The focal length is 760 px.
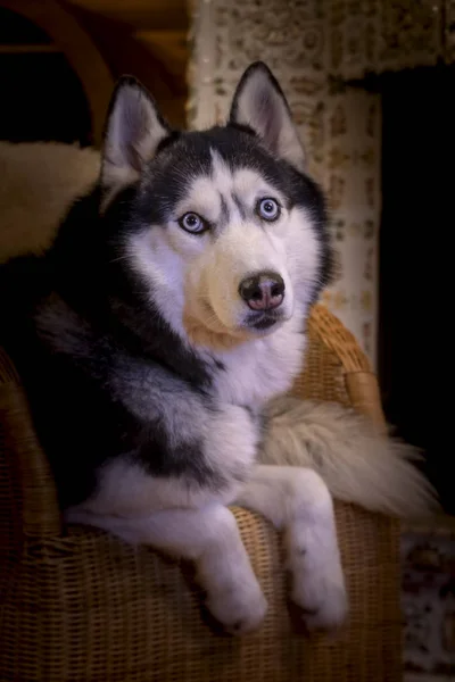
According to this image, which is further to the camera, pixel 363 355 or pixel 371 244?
pixel 371 244

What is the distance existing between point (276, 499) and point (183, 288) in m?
0.34

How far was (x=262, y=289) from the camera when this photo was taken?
0.99m

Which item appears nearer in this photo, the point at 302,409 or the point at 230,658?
the point at 230,658

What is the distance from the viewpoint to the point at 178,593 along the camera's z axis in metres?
1.04

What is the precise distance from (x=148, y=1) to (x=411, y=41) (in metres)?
0.81

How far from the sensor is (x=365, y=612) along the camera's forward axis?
1233 mm

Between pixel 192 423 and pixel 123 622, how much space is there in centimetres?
28

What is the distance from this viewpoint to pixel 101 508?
3.31ft

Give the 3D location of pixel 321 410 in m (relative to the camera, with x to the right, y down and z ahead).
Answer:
(0.17, 0.12, 1.36)

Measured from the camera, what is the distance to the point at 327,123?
6.60 feet

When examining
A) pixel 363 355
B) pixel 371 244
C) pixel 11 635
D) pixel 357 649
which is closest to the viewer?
pixel 11 635

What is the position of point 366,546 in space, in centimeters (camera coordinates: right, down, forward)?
(22, 33, 123)

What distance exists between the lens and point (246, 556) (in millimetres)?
1042

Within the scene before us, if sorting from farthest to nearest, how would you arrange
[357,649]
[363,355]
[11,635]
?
[363,355] → [357,649] → [11,635]

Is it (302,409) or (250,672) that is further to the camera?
(302,409)

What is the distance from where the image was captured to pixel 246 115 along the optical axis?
1.19 metres

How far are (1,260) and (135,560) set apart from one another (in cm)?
64

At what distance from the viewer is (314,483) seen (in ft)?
3.70

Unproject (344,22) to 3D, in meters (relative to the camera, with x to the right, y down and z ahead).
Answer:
(0.30, -0.81, 1.94)

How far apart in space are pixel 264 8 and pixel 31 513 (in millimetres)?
1503

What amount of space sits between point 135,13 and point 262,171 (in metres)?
1.49

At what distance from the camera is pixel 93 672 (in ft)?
3.22
